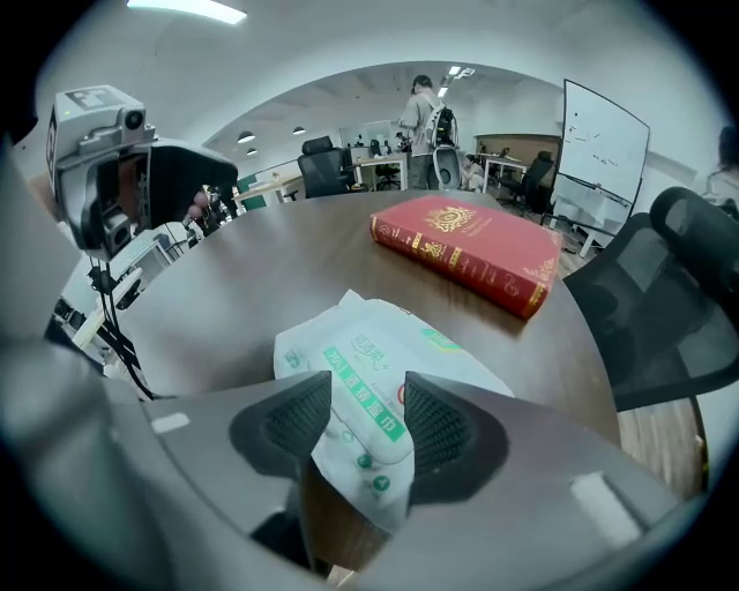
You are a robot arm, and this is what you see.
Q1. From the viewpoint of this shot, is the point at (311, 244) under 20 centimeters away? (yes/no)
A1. no

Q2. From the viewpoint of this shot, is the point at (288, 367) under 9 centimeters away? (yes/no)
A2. no

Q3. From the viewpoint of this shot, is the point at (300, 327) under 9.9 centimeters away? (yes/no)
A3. no

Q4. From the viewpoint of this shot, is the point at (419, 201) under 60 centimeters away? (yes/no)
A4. yes

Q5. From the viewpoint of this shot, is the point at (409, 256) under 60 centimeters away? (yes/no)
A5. yes

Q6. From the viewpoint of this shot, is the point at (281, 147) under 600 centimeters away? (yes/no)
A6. yes

